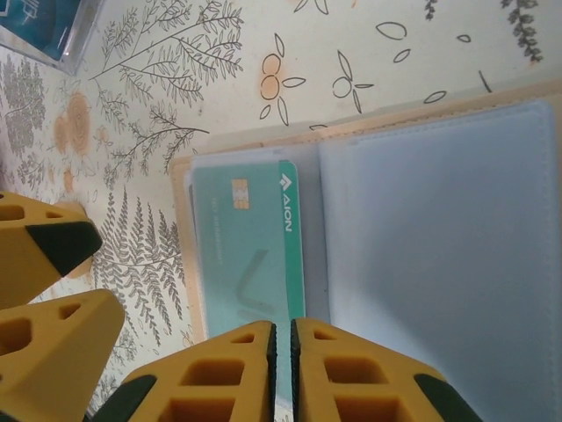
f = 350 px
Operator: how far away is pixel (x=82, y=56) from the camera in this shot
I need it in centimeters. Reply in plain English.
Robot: Pixel (x=82, y=56) sits 24 cm from the camera.
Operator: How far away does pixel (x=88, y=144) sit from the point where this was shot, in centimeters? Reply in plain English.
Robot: The distance from the camera to pixel (x=88, y=144) is 25 cm.
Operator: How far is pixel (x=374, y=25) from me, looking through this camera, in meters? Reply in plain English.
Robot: The camera sees pixel (x=374, y=25) at a depth of 0.10 m.
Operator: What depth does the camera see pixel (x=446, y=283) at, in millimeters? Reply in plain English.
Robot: Pixel (x=446, y=283) sits 96 mm from the camera.
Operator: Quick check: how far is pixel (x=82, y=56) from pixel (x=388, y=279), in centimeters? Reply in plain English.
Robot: As the crow flies, pixel (x=82, y=56) to pixel (x=388, y=279) is 25 cm.
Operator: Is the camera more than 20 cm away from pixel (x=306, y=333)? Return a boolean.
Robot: false
